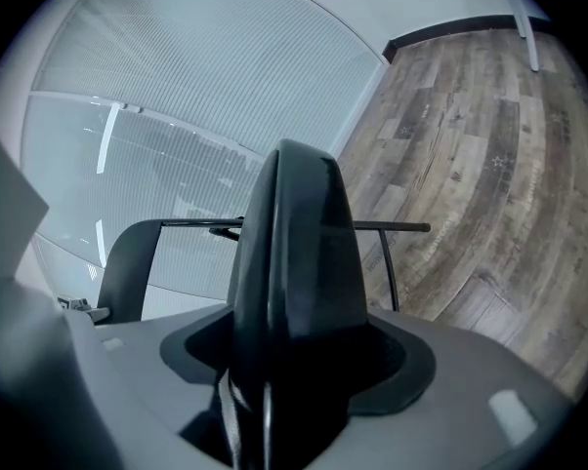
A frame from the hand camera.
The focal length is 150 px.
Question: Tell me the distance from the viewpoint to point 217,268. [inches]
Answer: Point 217,268 sits about 37.0 inches away.

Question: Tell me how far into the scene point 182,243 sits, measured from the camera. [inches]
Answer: Estimated at 30.6 inches.

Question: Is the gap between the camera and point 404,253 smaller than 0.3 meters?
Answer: no

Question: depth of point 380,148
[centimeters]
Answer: 59.3 centimeters, roughly.

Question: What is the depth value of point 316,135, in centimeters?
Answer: Estimated at 75.6 centimeters.

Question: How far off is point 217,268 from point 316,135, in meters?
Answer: About 1.067 meters apart.

